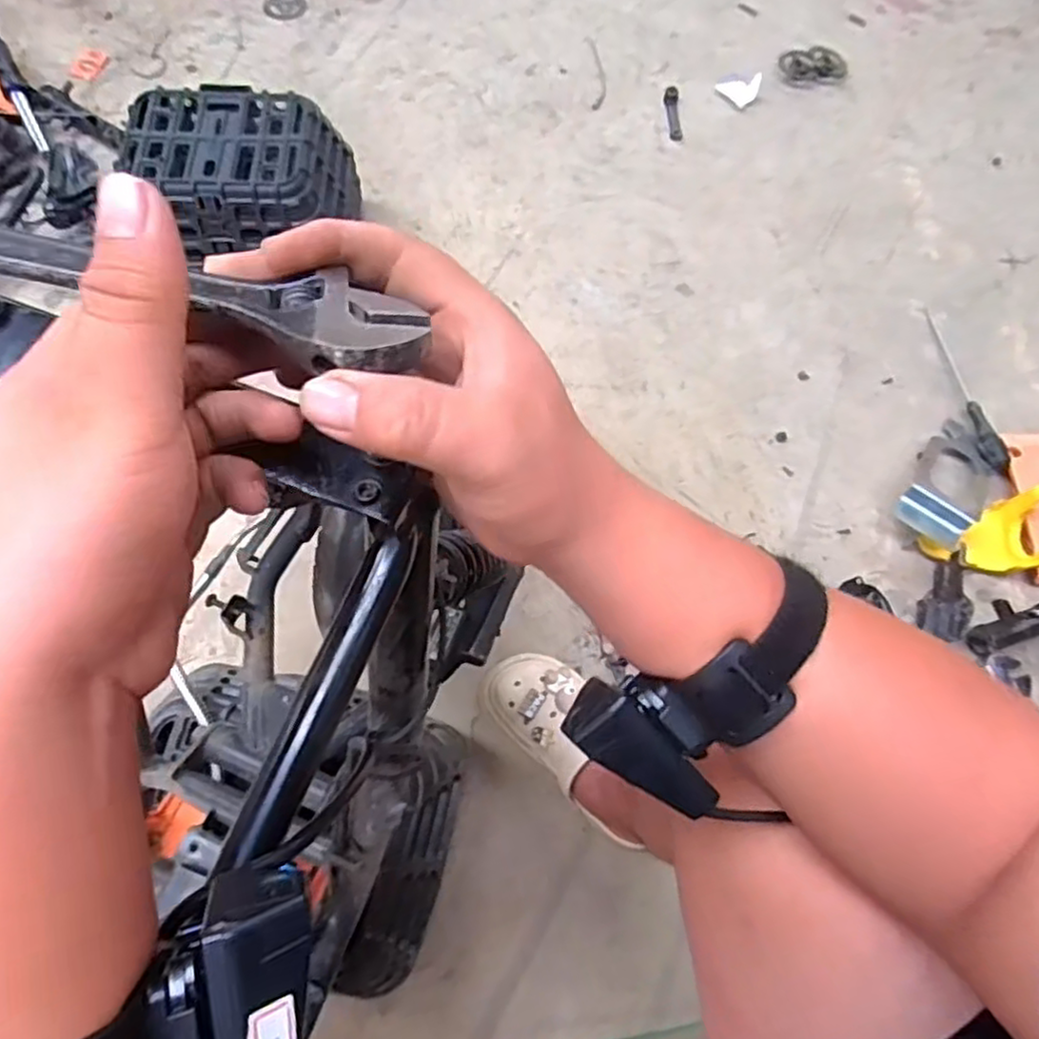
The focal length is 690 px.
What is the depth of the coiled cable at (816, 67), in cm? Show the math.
Opposite edges: (777, 67), (847, 64)
Actual size ≈ 13.8 cm
Size in the image = sqrt((847 - 777)^2 + (67 - 64)^2) = 70 px
Depth = focal length * actual size / size in the image = 690 * 13.8 / 70 = 136.0 cm
